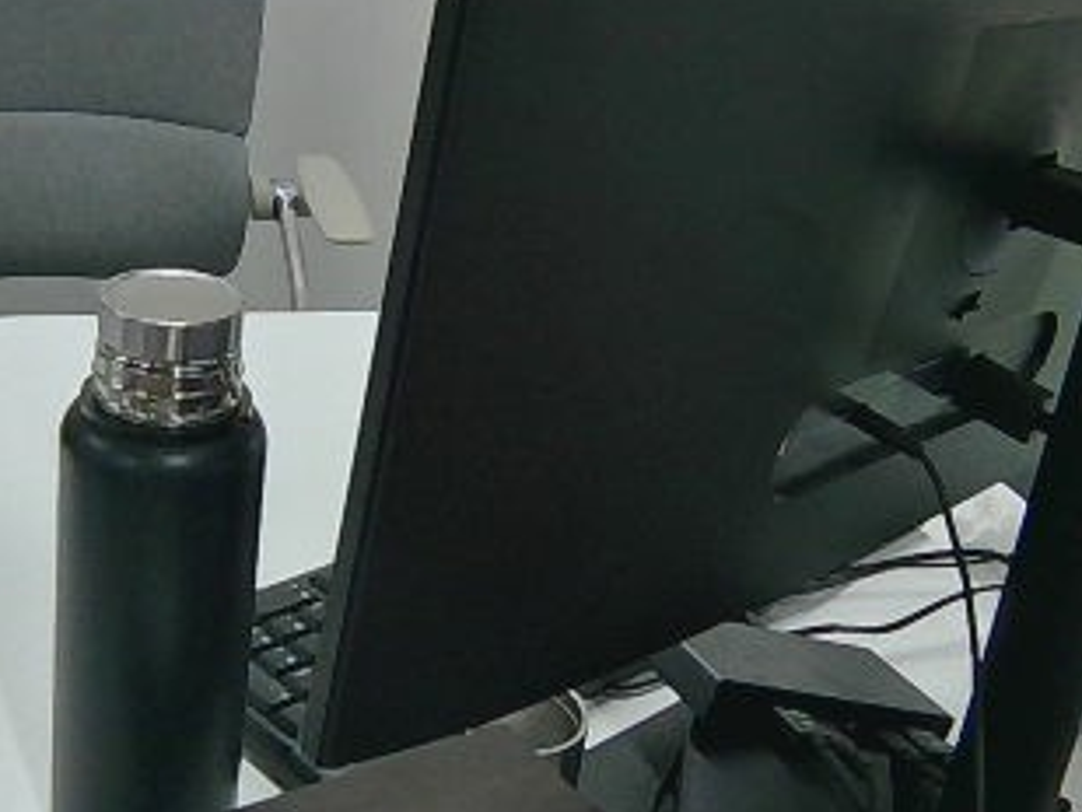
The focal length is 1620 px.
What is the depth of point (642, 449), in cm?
48.7
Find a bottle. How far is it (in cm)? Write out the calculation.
Position in the image: (162, 442)
Endpoints: (56, 559), (255, 566)
Size in the image = √((255 − 56)² + (566 − 559)²) = 199 px
Real size ≈ 6.8 cm
Distance = focal length × real size ÷ size in the image = 1620 × 6.8 ÷ 199 = 55.4 cm
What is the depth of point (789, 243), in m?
0.487
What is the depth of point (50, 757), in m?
0.664
